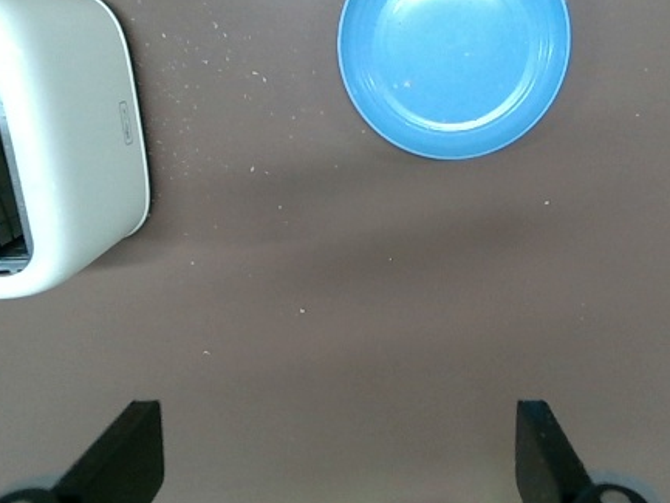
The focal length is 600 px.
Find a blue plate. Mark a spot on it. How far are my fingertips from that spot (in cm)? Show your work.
Where the fingertips would meet: pixel (341, 412), depth ≈ 16.4 cm
Blue plate: pixel (455, 20), depth ≈ 52.4 cm
Ahead = object depth − fingertip depth = 52.4 − 16.4 = 36.0 cm
Right of the fingertips ≈ 7.7 cm
Down from the fingertips ≈ -20.7 cm
Straight-line distance = √(ahead² + right² + down²) = √(36.0² + 7.7² + (-20.7)²) = 42.2 cm
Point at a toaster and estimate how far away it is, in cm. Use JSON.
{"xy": [19, 62], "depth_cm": 39.5}
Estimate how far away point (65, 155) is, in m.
0.427
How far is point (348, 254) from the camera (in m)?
0.595
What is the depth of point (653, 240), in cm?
58.4
